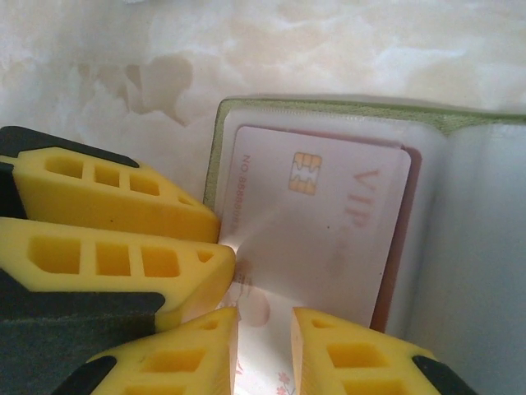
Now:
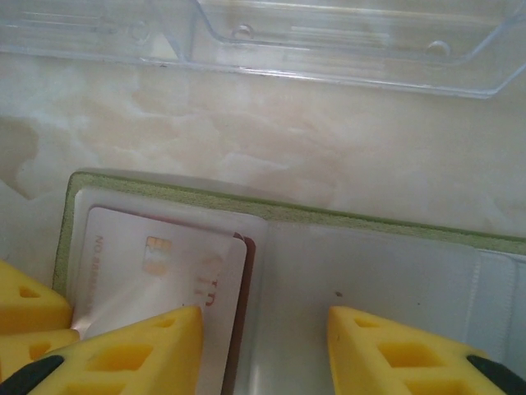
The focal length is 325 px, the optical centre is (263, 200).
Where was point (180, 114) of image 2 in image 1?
[328, 17]
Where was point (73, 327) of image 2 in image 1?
[222, 244]
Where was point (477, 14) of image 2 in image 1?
out of view
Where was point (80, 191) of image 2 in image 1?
[228, 114]
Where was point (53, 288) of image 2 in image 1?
[203, 204]
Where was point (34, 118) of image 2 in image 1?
[189, 51]
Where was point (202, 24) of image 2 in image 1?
out of view
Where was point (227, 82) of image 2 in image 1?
out of view
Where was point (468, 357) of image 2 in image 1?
on the gripper
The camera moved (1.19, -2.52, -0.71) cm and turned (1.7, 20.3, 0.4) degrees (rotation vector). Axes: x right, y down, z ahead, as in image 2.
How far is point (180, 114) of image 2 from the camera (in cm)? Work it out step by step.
Same point in image 1: (328, 17)
Lens distortion: small
Corrected for the turn = (328, 17) rotated by (-1.7, -20.3, -0.4) degrees = (210, 31)
Parallax in y = 31 - 114 = -83 px
Pixels from centre = 31 - 200 = -169 px
Depth = (focal length · move down - pixels from centre · move ahead) / parallax = (325 · (-2.52) - (-169) · (-0.71)) / (-83) = (-819 - 119.99) / (-83) = -938.99 / (-83) = 11.3 cm
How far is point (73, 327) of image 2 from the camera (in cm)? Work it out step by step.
Same point in image 1: (222, 244)
Lens distortion: small
Corrected for the turn = (222, 244) rotated by (-1.7, -20.3, -0.4) degrees = (94, 261)
Parallax in y = 261 - 327 = -66 px
Pixels from centre = 261 - 200 = 61 px
Depth = (focal length · move down - pixels from centre · move ahead) / parallax = (325 · (-2.52) - 61 · (-0.71)) / (-66) = (-819 - (-43.31)) / (-66) = -775.69 / (-66) = 11.8 cm
